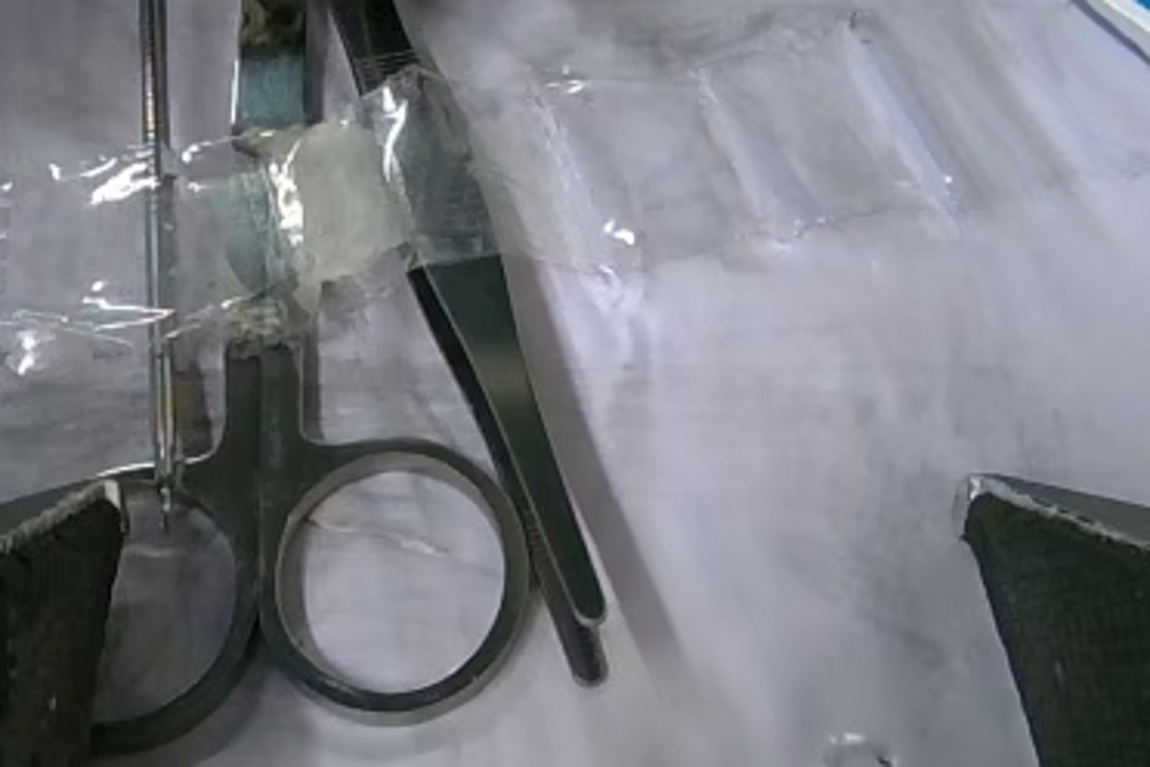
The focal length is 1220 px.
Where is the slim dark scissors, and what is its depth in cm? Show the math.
Location: (264, 474)
Opposite edges: (157, 462), (499, 487)
Span in pixels = √((499 - 157)² + (487 - 462)²) = 343 px
Actual span ≈ 3.1 cm
Depth = focal length × actual span / span in pixels = 1220 × 3.1 / 343 = 11.0 cm
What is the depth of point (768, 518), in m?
0.104
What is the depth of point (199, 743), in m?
0.095
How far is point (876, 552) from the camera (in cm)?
10.2
